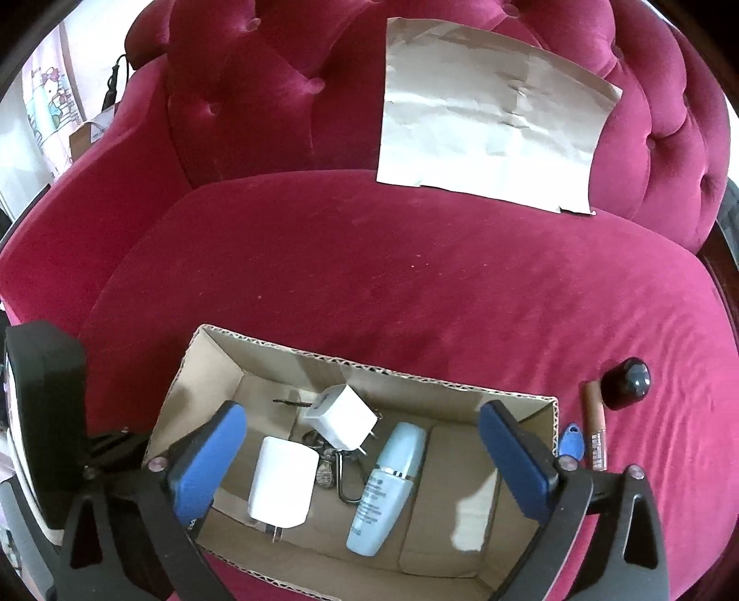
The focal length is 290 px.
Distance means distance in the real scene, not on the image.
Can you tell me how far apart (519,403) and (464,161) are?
0.308 meters

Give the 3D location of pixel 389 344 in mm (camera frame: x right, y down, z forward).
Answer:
(19, 18, 216)

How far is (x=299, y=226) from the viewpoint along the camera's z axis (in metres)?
0.300

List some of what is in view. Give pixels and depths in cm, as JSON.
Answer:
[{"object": "pale blue bottle", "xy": [388, 486], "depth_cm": 14.1}, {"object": "small white charger", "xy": [340, 416], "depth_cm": 15.3}, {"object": "blue key fob", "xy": [568, 439], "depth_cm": 16.0}, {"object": "larger white adapter", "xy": [282, 486], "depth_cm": 13.3}, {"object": "brown tube", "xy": [596, 426], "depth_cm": 15.1}, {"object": "red sofa cushion", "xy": [416, 287], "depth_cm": 24.1}]

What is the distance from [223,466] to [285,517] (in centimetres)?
7.1

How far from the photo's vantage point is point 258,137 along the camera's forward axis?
0.356 m

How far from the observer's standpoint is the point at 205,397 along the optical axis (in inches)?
6.55

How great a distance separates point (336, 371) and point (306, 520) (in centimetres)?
10.6

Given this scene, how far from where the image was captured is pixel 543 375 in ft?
0.624

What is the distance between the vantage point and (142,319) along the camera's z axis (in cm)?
25.0

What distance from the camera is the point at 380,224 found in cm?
28.7

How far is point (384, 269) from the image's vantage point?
0.836ft

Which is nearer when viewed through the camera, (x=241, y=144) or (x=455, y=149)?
(x=455, y=149)

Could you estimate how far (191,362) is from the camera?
0.150 m

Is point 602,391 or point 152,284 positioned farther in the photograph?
point 152,284

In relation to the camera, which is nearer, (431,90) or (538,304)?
(538,304)

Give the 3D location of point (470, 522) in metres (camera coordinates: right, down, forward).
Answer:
(0.068, 0.130, 0.141)

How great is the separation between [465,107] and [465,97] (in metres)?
0.014
